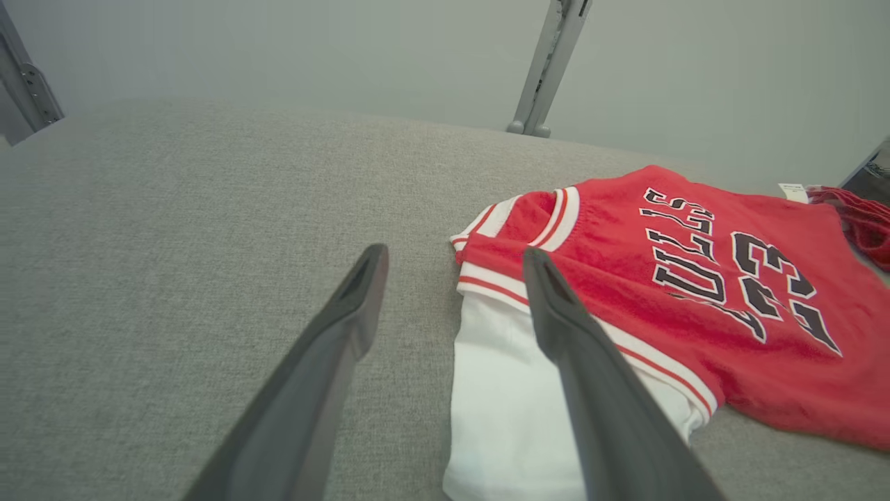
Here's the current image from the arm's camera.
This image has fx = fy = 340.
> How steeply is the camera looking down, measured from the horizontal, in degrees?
45
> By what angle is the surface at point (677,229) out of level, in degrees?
12
